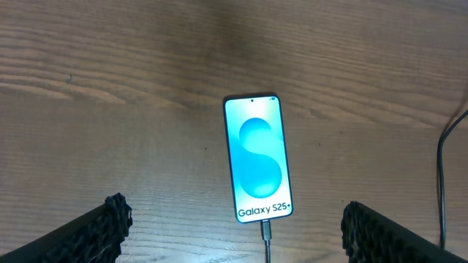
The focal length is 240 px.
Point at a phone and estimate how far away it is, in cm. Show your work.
Position in the image: (262, 194)
Opposite edges: (250, 94), (265, 219)
Span in the image = sqrt((265 - 250)**2 + (219 - 94)**2) = 126 px
Physical span ~ 16.0 cm
Depth = focal length * physical span / span in the image = 240 * 16.0 / 126 = 30.5 cm
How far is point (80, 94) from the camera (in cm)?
28.1
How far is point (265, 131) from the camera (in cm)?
30.7
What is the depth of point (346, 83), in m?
0.342
